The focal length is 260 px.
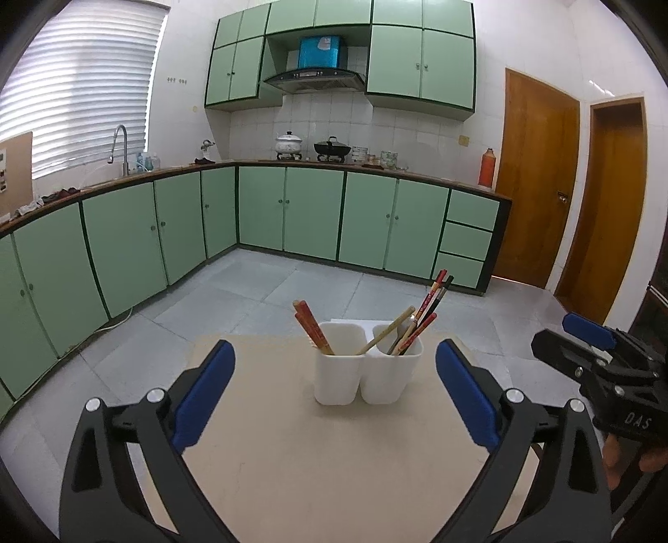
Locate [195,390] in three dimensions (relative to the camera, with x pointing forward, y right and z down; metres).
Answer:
(0.080, -0.053, 0.045)

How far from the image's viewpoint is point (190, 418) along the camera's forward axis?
73 mm

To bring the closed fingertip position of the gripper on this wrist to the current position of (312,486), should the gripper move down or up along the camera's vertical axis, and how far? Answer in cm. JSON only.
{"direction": "down", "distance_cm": 23.7}

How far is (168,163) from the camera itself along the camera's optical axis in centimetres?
171.6

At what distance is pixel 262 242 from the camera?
2.178 meters

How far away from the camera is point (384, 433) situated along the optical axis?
1.074 ft

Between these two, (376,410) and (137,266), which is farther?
(137,266)

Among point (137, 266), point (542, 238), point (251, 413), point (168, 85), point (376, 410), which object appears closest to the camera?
point (251, 413)

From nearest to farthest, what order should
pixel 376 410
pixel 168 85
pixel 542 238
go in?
pixel 376 410
pixel 168 85
pixel 542 238

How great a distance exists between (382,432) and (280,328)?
1048 millimetres

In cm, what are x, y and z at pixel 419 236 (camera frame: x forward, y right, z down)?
(175.4, 60.0, -26.7)

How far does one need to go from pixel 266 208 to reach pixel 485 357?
1.920 meters

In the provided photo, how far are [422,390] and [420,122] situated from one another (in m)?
2.188

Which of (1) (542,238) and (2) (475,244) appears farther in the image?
(1) (542,238)

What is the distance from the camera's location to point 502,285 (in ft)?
6.662

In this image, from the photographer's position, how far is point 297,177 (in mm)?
1837

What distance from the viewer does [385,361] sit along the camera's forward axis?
12.69 inches

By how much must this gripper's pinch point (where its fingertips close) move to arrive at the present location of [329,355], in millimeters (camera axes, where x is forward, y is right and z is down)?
(191, -7, 72)

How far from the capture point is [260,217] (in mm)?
2080

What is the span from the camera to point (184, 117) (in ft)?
5.559

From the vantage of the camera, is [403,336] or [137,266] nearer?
[403,336]

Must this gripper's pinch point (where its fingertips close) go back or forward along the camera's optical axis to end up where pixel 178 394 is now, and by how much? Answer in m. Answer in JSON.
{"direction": "back", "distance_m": 0.056}

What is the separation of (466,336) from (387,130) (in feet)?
5.840

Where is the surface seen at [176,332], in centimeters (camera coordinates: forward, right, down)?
(115.6, -84.8, 31.4)

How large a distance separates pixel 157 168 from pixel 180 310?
1.208 metres

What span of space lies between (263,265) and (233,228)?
19.85 inches

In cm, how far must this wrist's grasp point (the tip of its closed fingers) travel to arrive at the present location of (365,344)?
23.0
